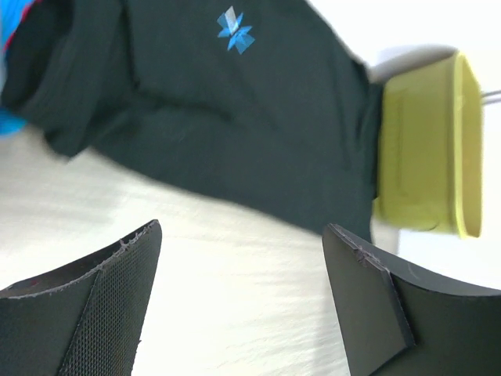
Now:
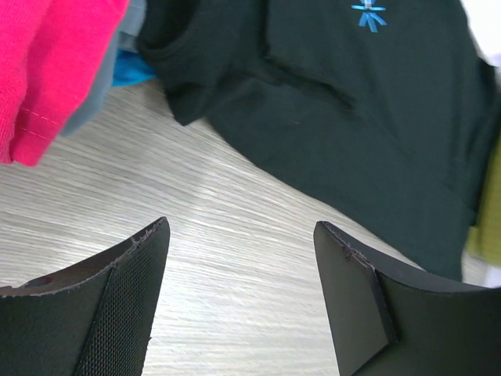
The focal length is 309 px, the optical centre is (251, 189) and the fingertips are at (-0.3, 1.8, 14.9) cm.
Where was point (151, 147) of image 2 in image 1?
[43, 184]
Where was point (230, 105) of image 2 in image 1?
[111, 135]
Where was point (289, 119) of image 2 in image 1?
[173, 137]
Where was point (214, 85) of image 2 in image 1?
[88, 123]
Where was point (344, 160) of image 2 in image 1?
[236, 162]
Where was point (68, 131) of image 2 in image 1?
out of view
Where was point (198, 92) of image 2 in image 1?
[74, 129]
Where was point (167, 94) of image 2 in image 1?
[46, 136]
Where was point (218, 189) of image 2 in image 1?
[118, 206]
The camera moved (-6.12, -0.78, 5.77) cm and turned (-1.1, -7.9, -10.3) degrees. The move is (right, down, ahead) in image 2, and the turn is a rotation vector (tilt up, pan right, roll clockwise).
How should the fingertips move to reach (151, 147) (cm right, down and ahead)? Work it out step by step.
Match in image 1: (43, 184)
Lens distortion: small
With the camera's turn undone = (43, 184) rotated by (1.1, 7.9, 10.3) degrees = (104, 148)
Disparity in x = 104 - 151 = -47 px
Pixels from centre = 104 - 251 = -147 px
Depth = (focal length * move right - pixels from centre * move ahead) / disparity = (309 * (-6.12) - (-147) * 5.77) / (-47) = (-1891.08 - (-848.19)) / (-47) = -1042.89 / (-47) = 22.2 cm
Right of the camera = (x - centre x) * depth / focal length = (151 - 251) * 22.2 / 309 = -7.2 cm
Down from the camera = (y - centre y) * depth / focal length = (147 - 189) * 22.2 / 309 = -3.0 cm
Offset = (right, down, depth) - fingertips = (-7.2, -3.0, 22.2) - (-0.3, 1.8, 14.9) = (-6.9, -4.8, 7.3) cm
Between the fingers? no
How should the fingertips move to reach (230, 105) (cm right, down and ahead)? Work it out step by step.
Match in image 1: (111, 135)
Lens distortion: small
With the camera's turn undone = (111, 135) rotated by (1.1, 7.9, 10.3) degrees = (171, 112)
Disparity in x = 171 - 230 = -59 px
Pixels from centre = 171 - 251 = -80 px
Depth = (focal length * move right - pixels from centre * move ahead) / disparity = (309 * (-6.12) - (-80) * 5.77) / (-59) = (-1891.08 - (-461.6)) / (-59) = -1429.48 / (-59) = 24.2 cm
Right of the camera = (x - centre x) * depth / focal length = (230 - 251) * 24.2 / 309 = -1.6 cm
Down from the camera = (y - centre y) * depth / focal length = (105 - 189) * 24.2 / 309 = -6.6 cm
Offset = (right, down, depth) - fingertips = (-1.6, -6.6, 24.2) - (-0.3, 1.8, 14.9) = (-1.3, -8.4, 9.3) cm
Between the fingers? no
